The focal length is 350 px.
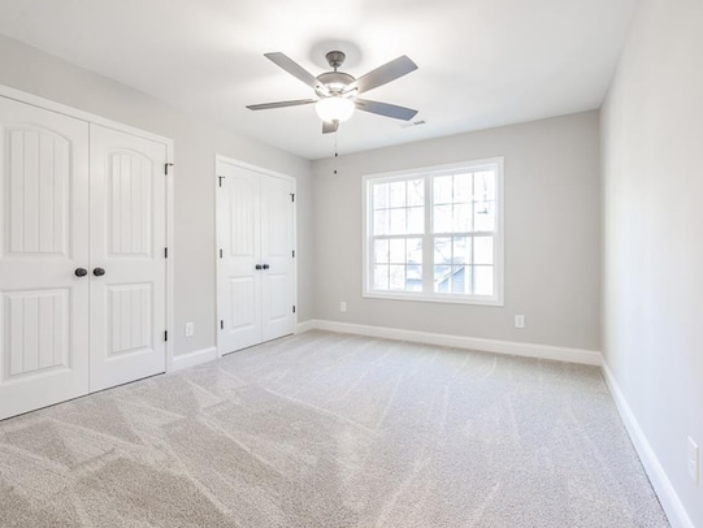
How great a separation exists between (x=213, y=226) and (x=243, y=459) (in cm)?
250

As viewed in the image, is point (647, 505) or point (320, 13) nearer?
point (647, 505)

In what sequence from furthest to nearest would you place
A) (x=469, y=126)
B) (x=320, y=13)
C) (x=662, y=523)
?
(x=469, y=126), (x=320, y=13), (x=662, y=523)

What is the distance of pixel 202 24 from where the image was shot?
215cm

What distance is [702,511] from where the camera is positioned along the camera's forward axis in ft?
4.01

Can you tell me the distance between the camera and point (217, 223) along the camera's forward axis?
12.2ft

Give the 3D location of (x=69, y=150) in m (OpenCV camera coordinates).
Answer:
(-2.09, -0.84, 2.53)

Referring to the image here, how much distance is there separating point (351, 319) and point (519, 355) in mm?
2122

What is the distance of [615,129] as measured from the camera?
2.74 meters

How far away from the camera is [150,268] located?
3.07m

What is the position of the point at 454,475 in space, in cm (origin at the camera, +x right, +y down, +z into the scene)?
(50, 103, 174)

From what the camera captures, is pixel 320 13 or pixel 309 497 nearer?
pixel 309 497

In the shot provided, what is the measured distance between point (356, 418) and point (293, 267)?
9.26 ft

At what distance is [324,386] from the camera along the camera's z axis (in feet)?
9.52

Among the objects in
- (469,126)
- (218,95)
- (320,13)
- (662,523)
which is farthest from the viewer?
(469,126)

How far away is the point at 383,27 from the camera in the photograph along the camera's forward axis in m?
2.21

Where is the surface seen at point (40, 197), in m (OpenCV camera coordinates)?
(-2.17, -0.47, 2.38)

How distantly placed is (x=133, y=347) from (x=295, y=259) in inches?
92.9

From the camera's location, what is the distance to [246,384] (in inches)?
116

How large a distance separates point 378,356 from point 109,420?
2431 millimetres

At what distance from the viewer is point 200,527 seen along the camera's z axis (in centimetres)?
136

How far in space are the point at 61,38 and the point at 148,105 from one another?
82 centimetres

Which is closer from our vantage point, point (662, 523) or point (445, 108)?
point (662, 523)
